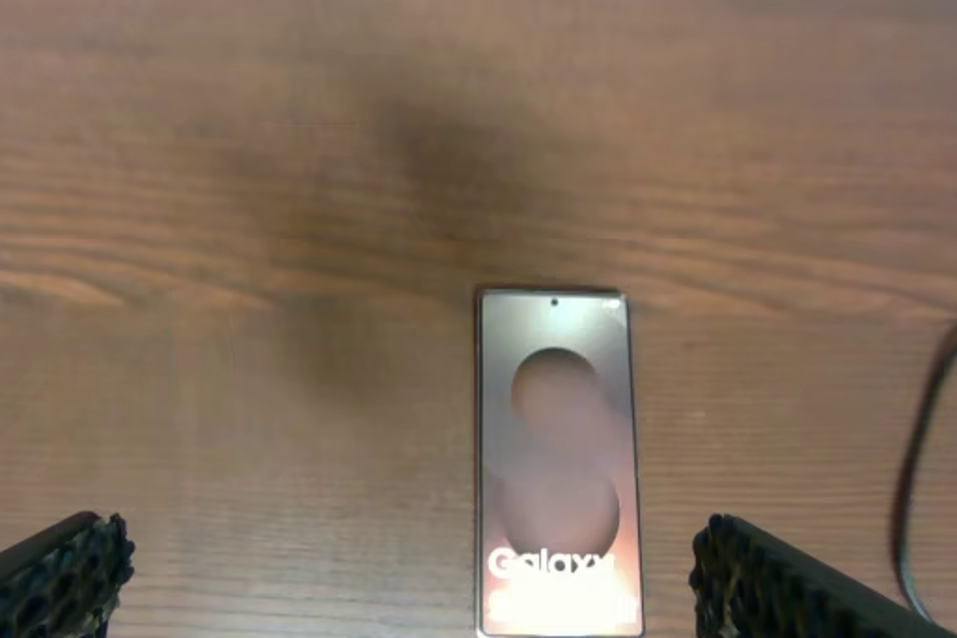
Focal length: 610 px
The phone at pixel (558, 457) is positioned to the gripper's right.
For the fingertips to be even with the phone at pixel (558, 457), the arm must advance 162 mm.
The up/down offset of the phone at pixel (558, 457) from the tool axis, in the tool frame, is 105 mm down.
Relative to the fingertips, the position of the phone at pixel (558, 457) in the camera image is higher.
